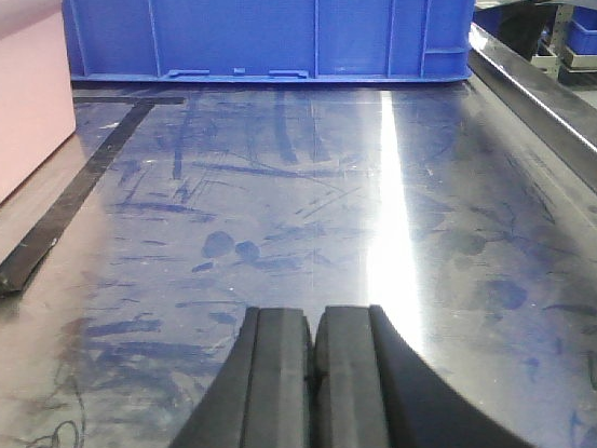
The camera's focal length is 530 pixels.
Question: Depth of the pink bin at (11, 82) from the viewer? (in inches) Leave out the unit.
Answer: 11.9

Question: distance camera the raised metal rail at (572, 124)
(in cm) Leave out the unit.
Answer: 35.7

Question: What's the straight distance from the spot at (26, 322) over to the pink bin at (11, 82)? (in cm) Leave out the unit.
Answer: 14.9

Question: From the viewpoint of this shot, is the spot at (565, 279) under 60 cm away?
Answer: yes

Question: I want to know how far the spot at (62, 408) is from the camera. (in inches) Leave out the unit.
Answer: 7.5

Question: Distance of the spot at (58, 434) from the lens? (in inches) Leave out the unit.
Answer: 7.1

